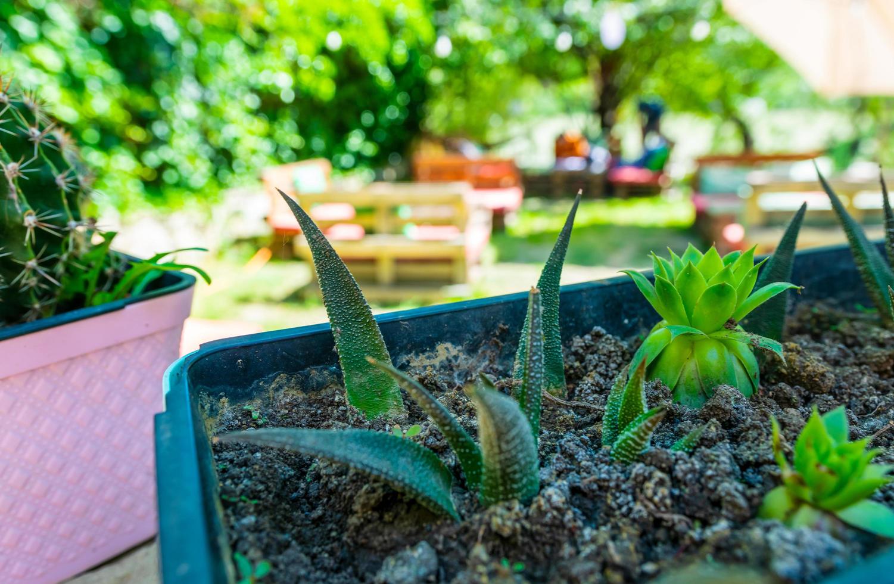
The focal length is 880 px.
the green succulent rosette at <704, 323> est. width (inches):
1.7
distance from camera to the haworthia plant at <368, 458> (inches):
8.0
camera range to the green succulent rosette at <704, 323> (inches):
9.5
Distance (the small succulent seedling at <351, 326>, the green succulent rosette at <704, 323>) (inches):
3.8
